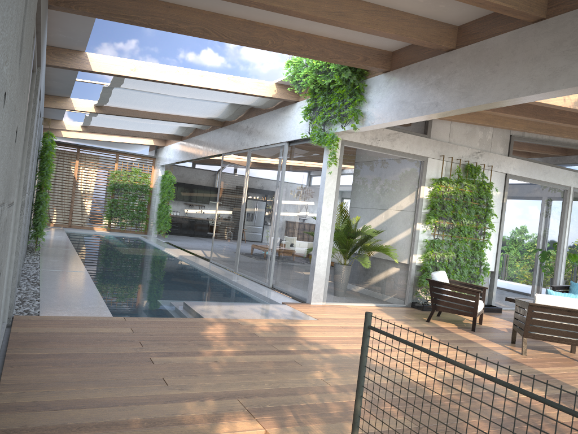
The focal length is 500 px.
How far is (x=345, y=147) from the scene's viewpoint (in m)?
8.08

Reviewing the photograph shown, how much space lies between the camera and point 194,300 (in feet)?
24.8

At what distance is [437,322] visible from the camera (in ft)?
24.8

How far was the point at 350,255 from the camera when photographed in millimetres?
8226

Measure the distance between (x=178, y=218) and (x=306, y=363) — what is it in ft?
58.1

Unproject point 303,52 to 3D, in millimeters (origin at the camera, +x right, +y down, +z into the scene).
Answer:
(175, -2005, 6099)

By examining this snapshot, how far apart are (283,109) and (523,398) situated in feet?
22.0

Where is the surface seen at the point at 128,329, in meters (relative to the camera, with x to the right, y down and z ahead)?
(-1.63, 1.14, 5.09)

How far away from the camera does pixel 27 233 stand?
8.35 m

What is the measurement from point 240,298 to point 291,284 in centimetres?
99

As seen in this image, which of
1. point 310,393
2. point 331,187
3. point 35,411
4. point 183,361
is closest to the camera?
point 35,411

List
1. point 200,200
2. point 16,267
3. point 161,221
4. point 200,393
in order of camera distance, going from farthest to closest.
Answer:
point 200,200, point 161,221, point 16,267, point 200,393

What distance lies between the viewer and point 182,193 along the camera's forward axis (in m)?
21.9

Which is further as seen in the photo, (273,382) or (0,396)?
(273,382)

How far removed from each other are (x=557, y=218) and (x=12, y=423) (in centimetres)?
1058

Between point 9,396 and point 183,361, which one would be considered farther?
point 183,361

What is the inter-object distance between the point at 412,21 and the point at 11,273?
476 centimetres

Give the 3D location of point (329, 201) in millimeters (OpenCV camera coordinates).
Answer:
(639, -246, 7923)

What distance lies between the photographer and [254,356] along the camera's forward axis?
4.66 meters

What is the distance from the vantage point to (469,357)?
5.60m

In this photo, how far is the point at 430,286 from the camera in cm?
752

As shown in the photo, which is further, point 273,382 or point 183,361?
point 183,361

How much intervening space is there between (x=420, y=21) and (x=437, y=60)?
0.62 m
